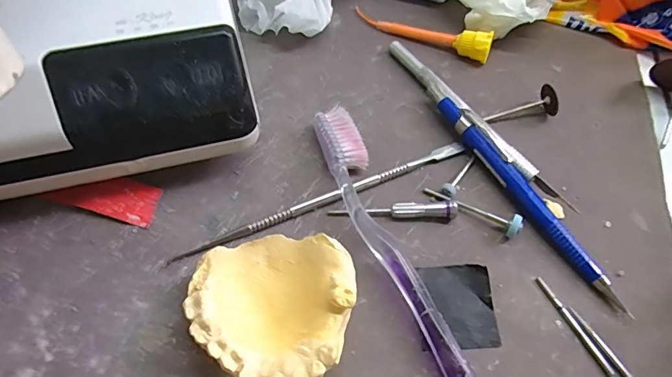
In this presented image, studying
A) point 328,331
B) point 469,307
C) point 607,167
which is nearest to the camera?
point 328,331

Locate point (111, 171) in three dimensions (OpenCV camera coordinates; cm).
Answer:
(-9.8, -0.7, 19.6)

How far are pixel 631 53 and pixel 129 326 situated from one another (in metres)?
0.314

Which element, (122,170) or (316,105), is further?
(316,105)

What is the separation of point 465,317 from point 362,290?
0.044 metres

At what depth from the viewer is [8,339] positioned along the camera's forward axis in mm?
179

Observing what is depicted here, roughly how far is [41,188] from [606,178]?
26.6 centimetres

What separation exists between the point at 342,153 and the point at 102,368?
0.134 meters

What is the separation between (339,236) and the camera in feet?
0.678

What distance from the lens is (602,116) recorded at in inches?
9.72

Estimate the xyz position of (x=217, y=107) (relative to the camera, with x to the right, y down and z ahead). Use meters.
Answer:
(-0.049, -0.034, 0.185)

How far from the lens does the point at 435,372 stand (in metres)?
0.175

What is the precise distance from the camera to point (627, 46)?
0.276 m

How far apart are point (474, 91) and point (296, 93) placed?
0.334 feet

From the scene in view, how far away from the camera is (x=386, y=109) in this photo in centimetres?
24.8

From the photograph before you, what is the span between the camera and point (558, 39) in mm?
280

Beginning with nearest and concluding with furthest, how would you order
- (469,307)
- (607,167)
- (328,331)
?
(328,331) → (469,307) → (607,167)

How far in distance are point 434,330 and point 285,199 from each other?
91 millimetres

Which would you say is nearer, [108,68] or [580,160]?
[108,68]

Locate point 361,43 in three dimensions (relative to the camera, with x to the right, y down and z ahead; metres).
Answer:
(0.016, -0.089, 0.276)

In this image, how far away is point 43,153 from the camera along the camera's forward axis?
0.585 ft

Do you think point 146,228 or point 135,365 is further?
point 146,228

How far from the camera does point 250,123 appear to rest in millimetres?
201
